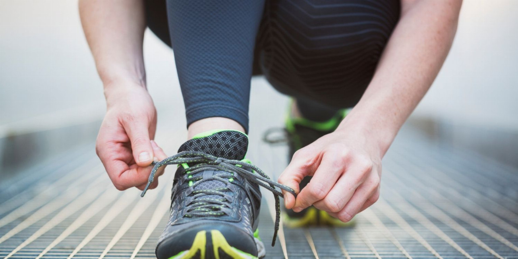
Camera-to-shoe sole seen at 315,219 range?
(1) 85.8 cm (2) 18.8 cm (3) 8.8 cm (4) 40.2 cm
(1)
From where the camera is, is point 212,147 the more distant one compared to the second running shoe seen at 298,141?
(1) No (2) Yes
(1)
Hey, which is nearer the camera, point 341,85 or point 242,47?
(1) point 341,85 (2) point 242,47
(2)
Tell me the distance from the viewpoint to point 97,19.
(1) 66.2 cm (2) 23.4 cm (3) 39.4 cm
(1)
